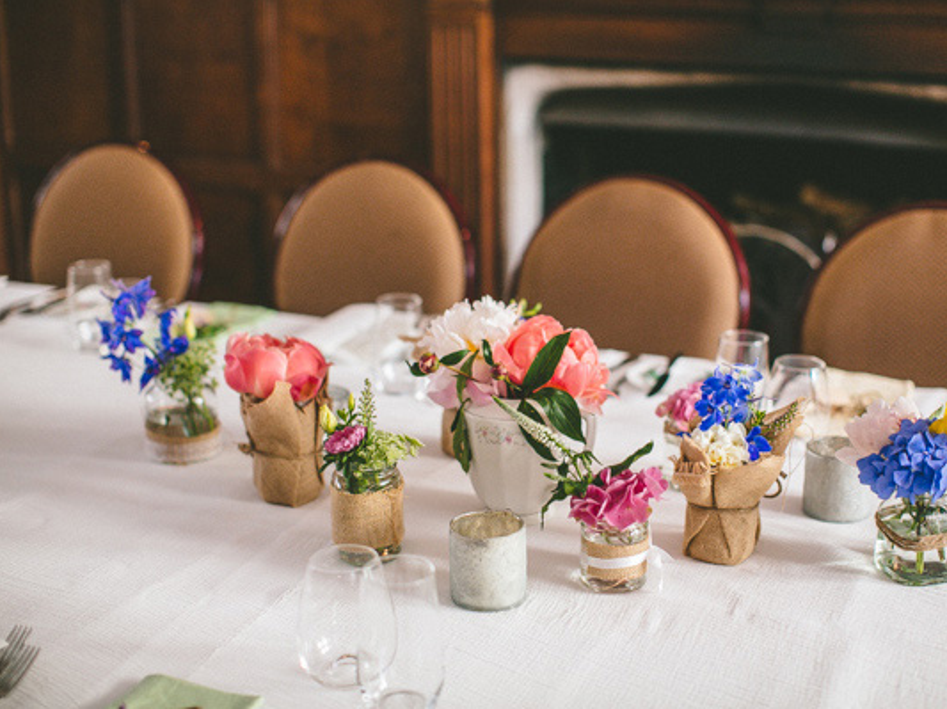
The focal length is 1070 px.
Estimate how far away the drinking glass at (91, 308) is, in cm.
178.7
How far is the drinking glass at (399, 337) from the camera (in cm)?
164.2
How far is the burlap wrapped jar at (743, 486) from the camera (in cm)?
105.2
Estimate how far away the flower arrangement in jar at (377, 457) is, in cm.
105.4
